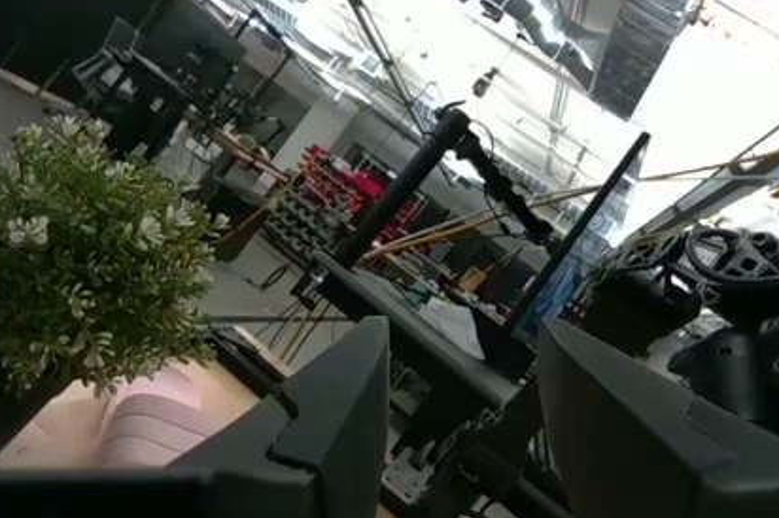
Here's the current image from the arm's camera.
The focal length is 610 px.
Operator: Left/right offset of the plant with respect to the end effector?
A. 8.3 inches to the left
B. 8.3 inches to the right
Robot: A.
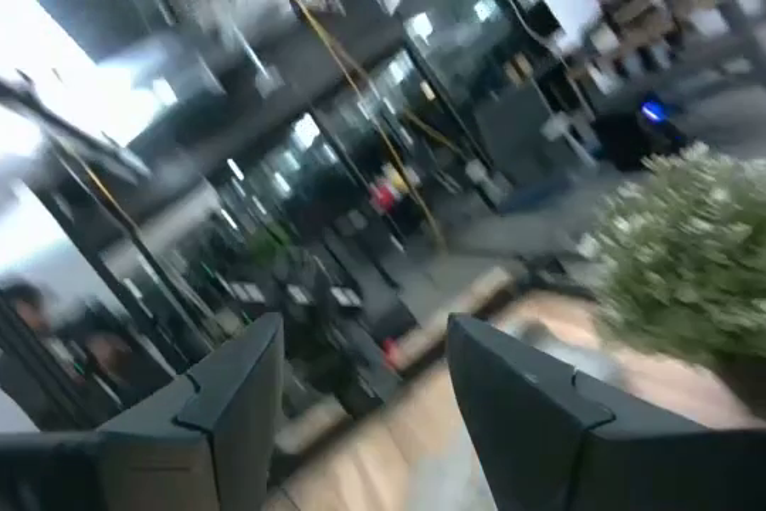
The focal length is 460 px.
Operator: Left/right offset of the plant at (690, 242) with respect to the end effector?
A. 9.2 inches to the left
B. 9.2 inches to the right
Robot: B.
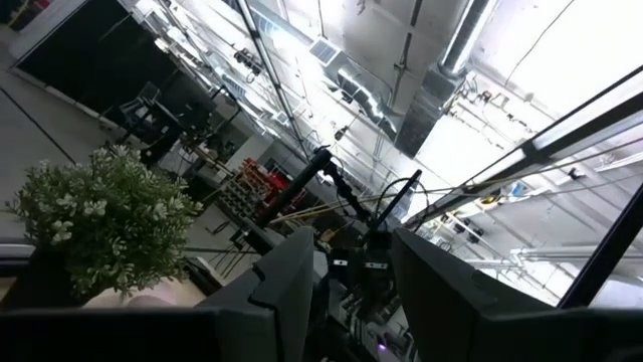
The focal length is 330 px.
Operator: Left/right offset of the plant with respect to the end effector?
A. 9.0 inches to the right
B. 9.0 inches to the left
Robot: B.
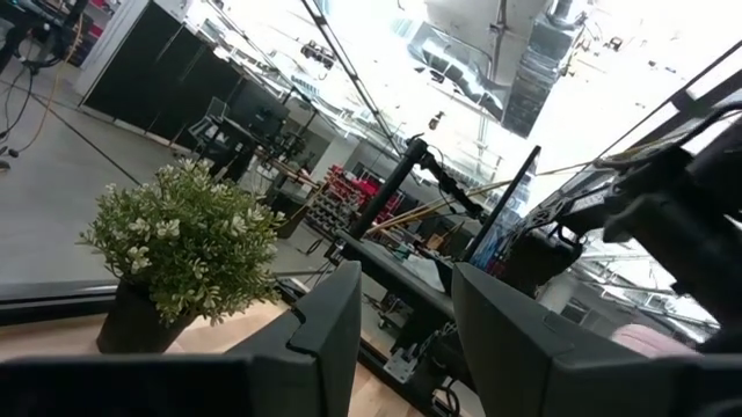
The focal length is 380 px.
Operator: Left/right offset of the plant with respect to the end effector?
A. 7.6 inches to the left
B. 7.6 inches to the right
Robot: A.
